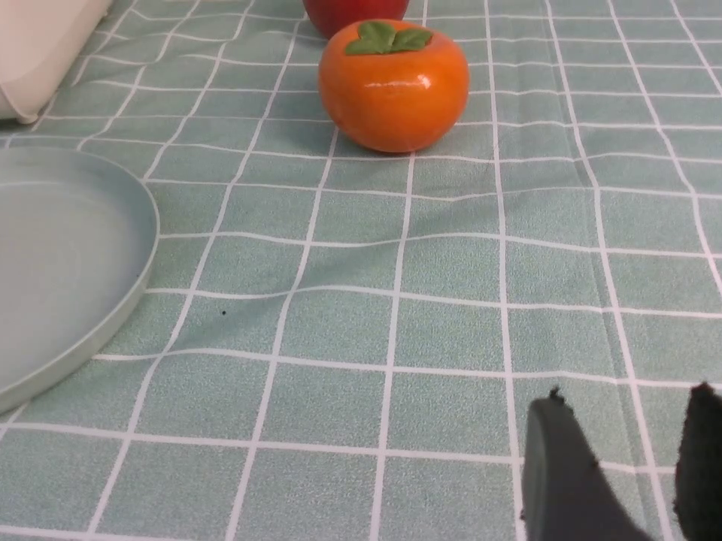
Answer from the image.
real distance point x=631, y=55 to point x=641, y=485 (cm) = 34.6
point x=413, y=250 camera depth (cm) = 32.7
estimated depth of point x=504, y=72 (cm) = 46.9
deeper of point x=364, y=104 and point x=694, y=79 = point x=694, y=79
depth of point x=631, y=55 (cm) = 48.0
farthest of point x=575, y=503 and point x=641, y=485 = point x=641, y=485
distance from point x=364, y=104 to point x=575, y=503 (cm) = 31.0
